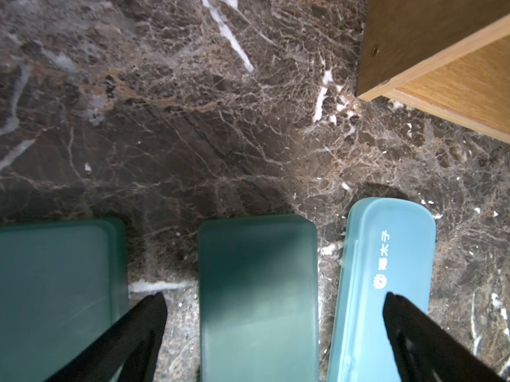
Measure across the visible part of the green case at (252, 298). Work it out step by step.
Physical size ≈ 6.6 cm
Edge pixels: (200, 299), (317, 298)
Size in the image = √((317 − 200)² + (299 − 298)²) = 117 px
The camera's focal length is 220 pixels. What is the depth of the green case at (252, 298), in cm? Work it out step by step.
Depth = focal length × physical size ÷ size in the image = 220 × 6.6 ÷ 117 = 12.4 cm
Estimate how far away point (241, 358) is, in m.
0.115
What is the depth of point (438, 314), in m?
0.196
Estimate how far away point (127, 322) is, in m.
0.074
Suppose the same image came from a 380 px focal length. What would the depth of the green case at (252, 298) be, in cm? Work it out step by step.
Depth = focal length × physical size ÷ size in the image = 380 × 6.6 ÷ 117 = 21.4 cm
